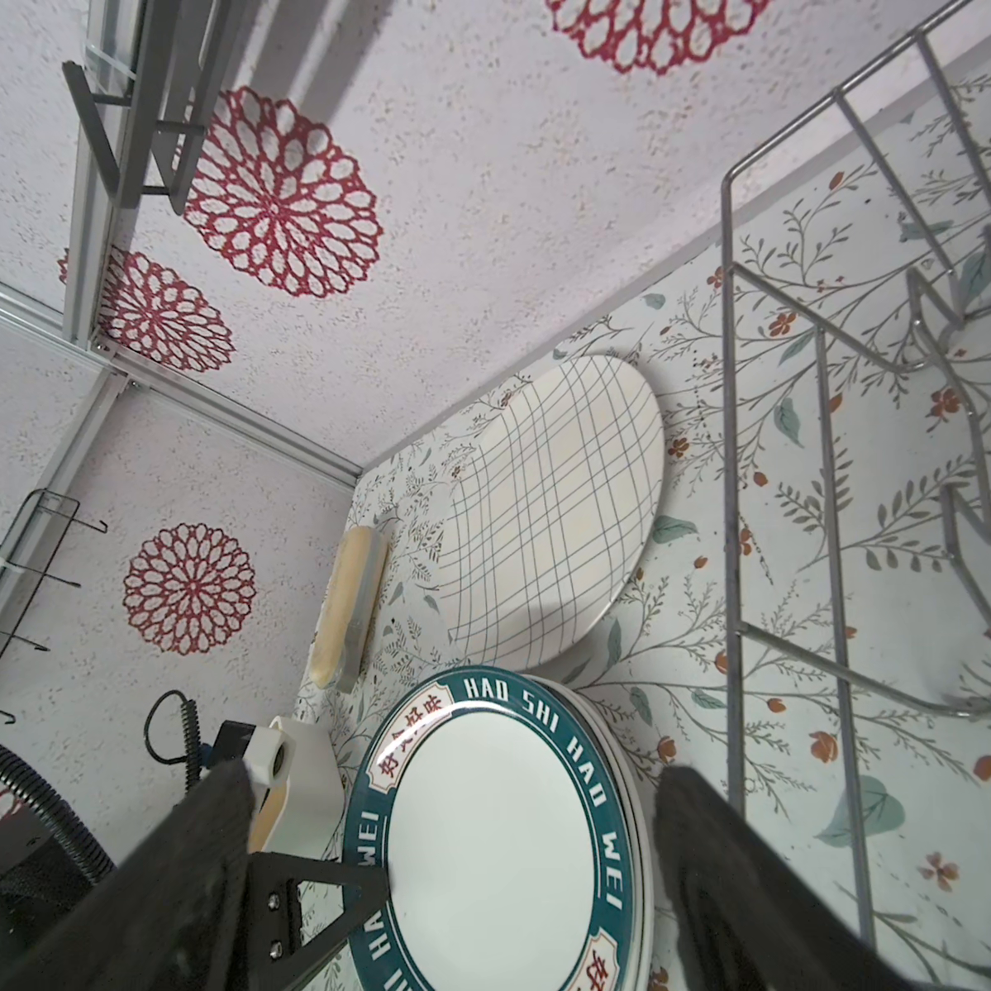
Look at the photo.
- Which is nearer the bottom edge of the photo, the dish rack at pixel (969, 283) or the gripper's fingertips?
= the gripper's fingertips
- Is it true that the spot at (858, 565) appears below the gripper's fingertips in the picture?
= no
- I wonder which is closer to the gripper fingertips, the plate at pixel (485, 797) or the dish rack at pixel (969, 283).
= plate
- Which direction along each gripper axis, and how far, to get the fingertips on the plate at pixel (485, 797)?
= 1.8 cm right, 23.9 cm down, 17.4 cm forward
